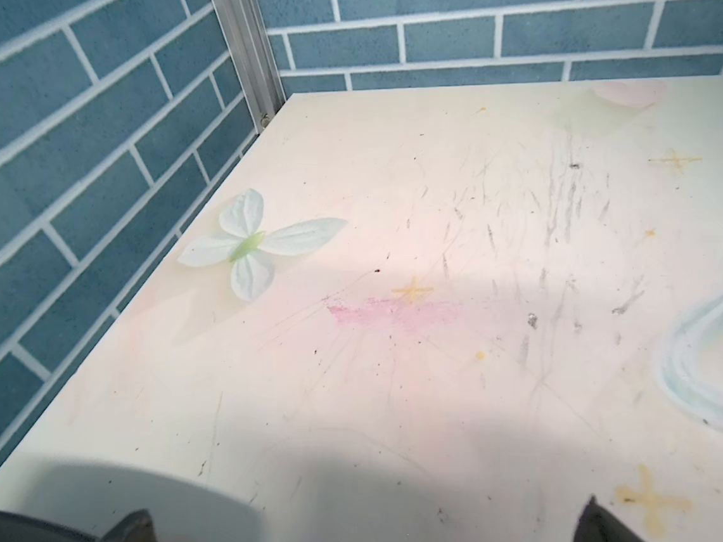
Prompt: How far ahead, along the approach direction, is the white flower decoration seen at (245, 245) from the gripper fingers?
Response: 0.219 m

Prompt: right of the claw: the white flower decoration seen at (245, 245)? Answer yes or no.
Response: No

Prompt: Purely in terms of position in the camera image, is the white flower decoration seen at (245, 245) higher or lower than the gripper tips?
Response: Higher

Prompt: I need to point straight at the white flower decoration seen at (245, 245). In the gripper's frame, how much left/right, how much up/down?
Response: 0.079 m left, then 0.028 m down

